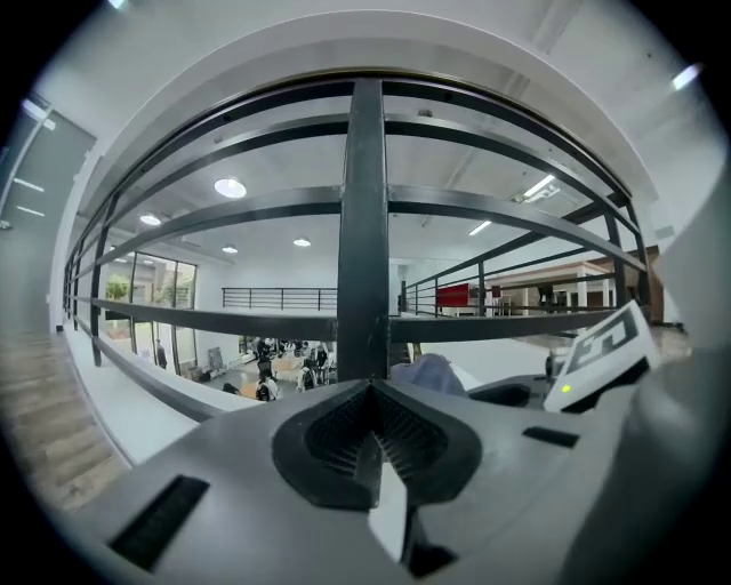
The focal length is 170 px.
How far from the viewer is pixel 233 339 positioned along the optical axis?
7425mm

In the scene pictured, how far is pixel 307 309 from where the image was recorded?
6.67 metres

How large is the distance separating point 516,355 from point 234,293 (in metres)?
9.31

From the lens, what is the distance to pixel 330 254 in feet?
22.24

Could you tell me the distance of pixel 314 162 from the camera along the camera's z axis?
135.20 inches

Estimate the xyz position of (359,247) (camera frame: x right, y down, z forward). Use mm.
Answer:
(-13, -60, 211)

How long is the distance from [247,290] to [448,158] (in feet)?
28.17

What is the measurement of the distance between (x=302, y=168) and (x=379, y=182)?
4.80 meters

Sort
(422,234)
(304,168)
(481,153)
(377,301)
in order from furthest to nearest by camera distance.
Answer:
(422,234)
(304,168)
(481,153)
(377,301)

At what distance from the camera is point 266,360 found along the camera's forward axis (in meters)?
5.64

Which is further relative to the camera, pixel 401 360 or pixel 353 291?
pixel 401 360

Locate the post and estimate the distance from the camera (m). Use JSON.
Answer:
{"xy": [363, 227], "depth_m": 0.211}

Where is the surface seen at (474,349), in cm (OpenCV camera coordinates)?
(121.8, 62.8, 178.5)

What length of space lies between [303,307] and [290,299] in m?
0.66

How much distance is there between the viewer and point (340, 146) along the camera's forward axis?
9.886ft

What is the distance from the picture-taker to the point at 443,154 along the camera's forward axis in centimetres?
302.1

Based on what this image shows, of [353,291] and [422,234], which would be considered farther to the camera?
[422,234]

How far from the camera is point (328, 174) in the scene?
12.698ft
